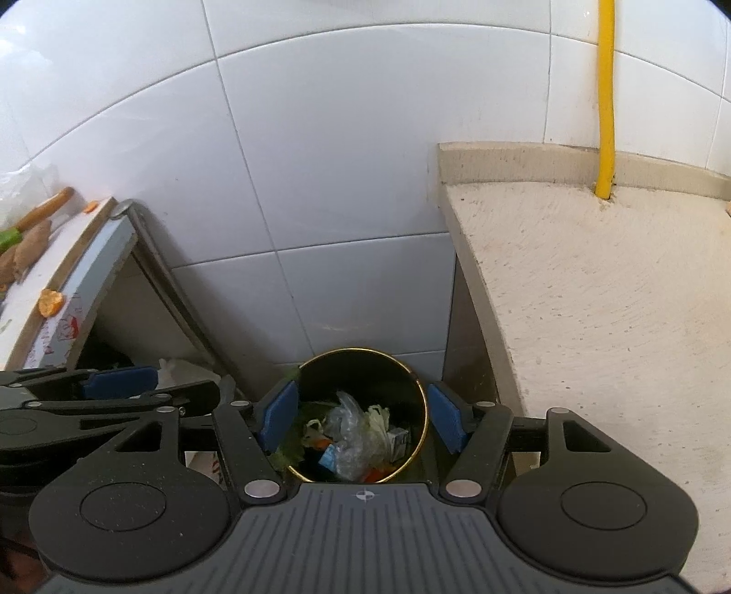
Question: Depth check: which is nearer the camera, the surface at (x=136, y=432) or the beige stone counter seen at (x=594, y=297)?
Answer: the surface at (x=136, y=432)

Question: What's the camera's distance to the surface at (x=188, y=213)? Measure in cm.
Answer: 36.4 cm

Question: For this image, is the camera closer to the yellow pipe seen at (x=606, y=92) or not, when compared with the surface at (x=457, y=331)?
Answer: yep

